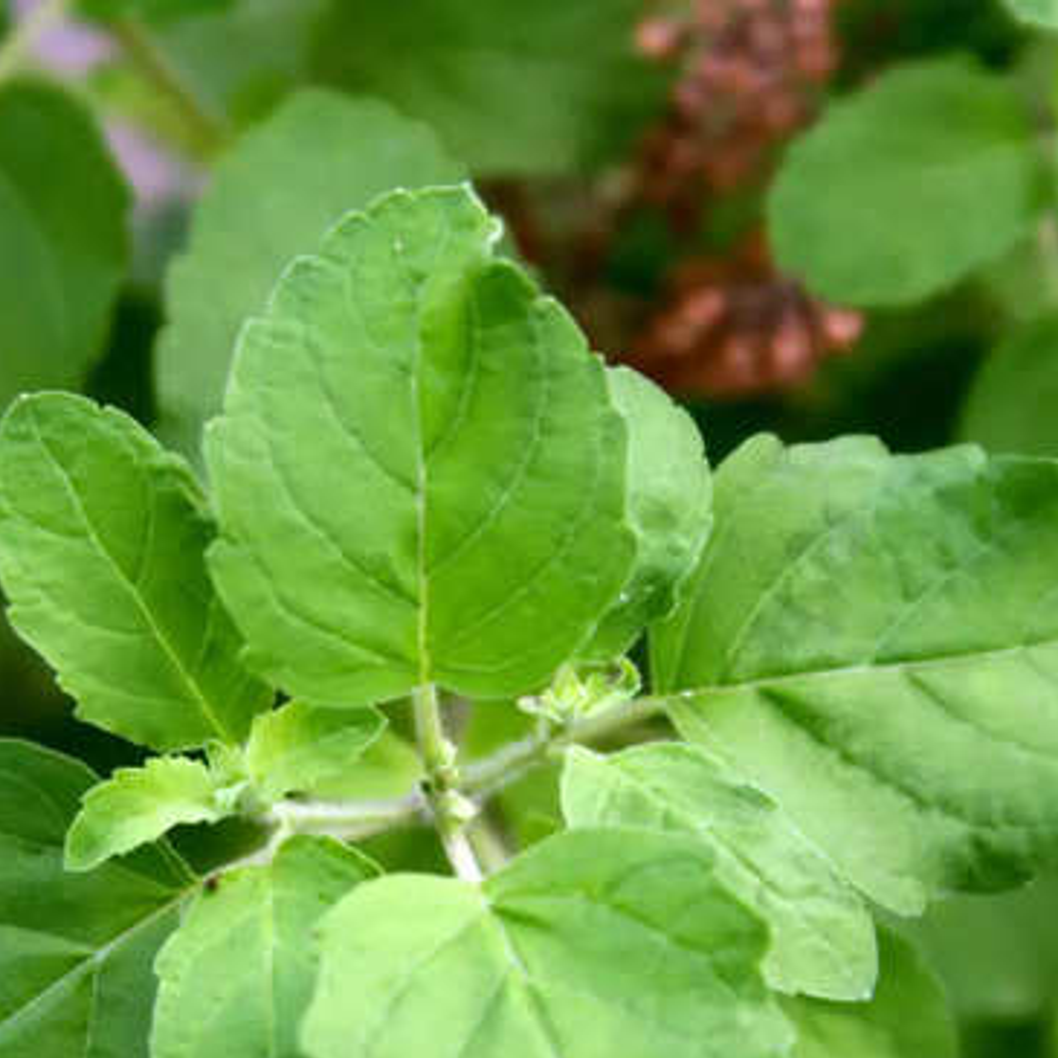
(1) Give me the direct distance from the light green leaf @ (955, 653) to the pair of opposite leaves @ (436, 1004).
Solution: 1.8 inches
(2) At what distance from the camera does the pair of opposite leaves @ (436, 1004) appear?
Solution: 7.9 inches
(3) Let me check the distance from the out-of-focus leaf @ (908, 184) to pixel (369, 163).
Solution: 1.8 inches
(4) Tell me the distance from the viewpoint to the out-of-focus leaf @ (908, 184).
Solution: 10.1 inches
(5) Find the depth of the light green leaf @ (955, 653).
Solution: 8.7 inches
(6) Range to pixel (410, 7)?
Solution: 10.8 inches
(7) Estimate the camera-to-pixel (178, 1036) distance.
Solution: 8.0 inches
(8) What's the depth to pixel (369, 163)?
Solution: 9.6 inches
